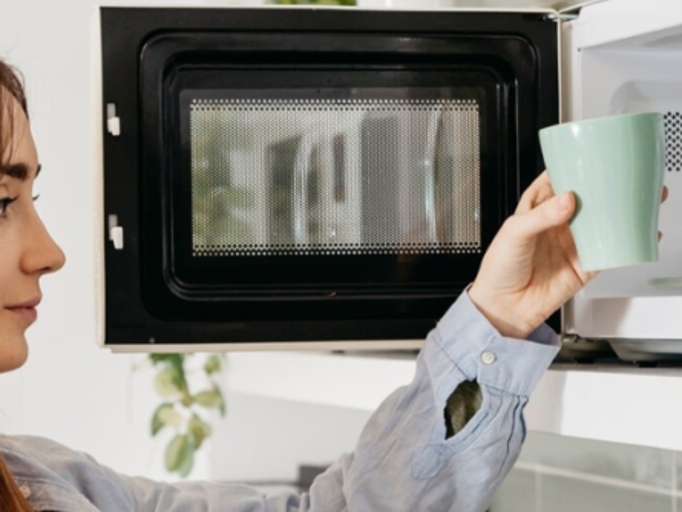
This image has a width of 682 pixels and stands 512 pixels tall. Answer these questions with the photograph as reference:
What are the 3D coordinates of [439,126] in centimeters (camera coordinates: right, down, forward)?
(7, -9, 115)

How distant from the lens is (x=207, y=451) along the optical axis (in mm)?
2253

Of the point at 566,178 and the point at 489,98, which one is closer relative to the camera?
the point at 566,178

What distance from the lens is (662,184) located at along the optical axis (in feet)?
3.15

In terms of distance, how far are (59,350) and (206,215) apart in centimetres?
134

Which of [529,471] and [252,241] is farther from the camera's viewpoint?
[529,471]

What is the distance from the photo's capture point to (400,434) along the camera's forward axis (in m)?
1.14

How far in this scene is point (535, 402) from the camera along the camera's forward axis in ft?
3.69

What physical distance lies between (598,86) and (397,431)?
0.29m

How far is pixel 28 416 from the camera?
2418 millimetres

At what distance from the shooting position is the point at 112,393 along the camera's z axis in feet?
8.08

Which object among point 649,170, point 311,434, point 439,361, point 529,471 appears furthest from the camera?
point 311,434

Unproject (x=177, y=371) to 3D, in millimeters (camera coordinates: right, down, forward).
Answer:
(-228, 161, 2148)

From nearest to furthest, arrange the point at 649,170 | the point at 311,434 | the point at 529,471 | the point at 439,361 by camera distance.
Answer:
the point at 649,170
the point at 439,361
the point at 529,471
the point at 311,434

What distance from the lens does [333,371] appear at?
1490 millimetres

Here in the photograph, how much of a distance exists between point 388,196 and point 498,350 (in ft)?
0.52

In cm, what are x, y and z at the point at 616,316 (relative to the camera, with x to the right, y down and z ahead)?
(19, 4, 106)

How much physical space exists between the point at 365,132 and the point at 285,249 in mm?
105

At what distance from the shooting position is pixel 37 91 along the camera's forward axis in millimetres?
2441

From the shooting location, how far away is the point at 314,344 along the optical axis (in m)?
1.12

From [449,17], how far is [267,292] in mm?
239

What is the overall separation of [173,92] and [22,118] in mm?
110

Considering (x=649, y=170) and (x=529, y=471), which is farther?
(x=529, y=471)
